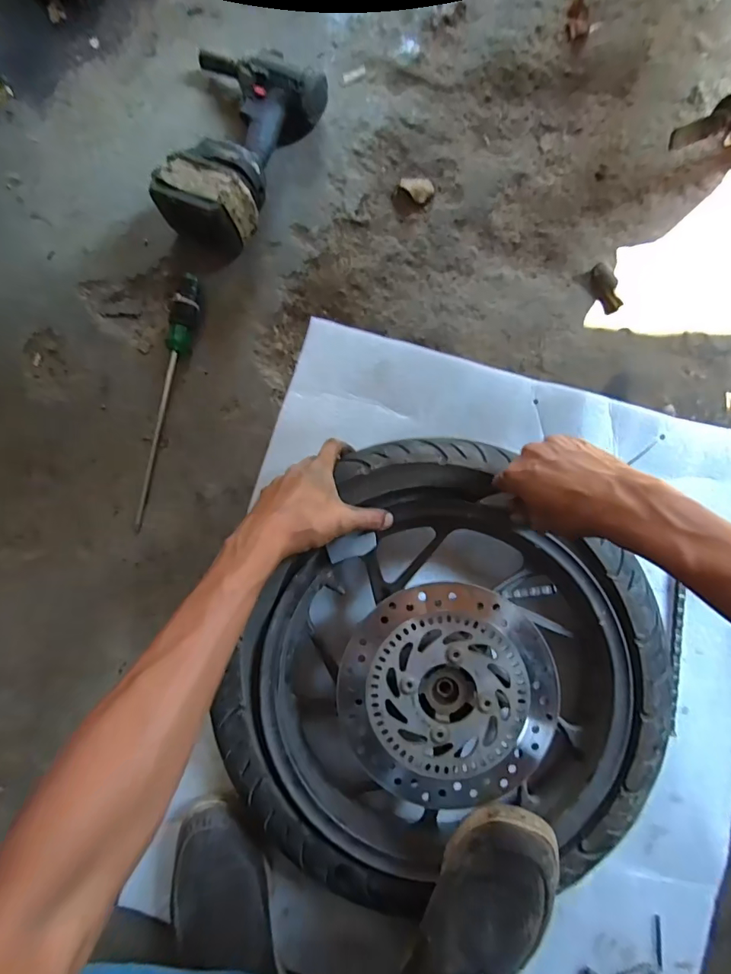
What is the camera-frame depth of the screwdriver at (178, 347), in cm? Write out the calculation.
Edges: (181, 279), (140, 528)
Physical span across the line of sight ~ 32.9 cm
Span in pixels = sqrt((181 - 140)**2 + (528 - 279)**2) = 252 px
Focal length ~ 460 px
Distance = focal length * physical span / span in pixels = 460 * 32.9 / 252 = 60.1 cm
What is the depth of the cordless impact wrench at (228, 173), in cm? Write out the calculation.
Edges: (274, 54), (199, 243)
Physical span across the line of sight ~ 26.9 cm
Span in pixels = sqrt((274 - 199)**2 + (243 - 54)**2) = 203 px
Distance = focal length * physical span / span in pixels = 460 * 26.9 / 203 = 61.0 cm
